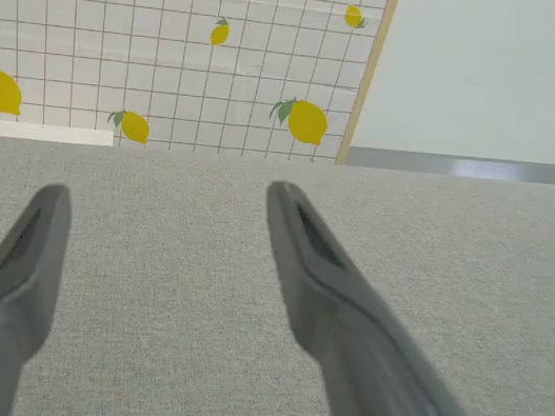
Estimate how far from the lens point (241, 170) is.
approximately 0.461 meters
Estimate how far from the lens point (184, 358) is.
approximately 0.262 meters
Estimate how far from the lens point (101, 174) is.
approximately 0.393 meters
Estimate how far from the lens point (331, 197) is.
approximately 0.451 meters
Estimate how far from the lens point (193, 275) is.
approximately 0.315 meters
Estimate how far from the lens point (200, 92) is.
approximately 0.945 meters
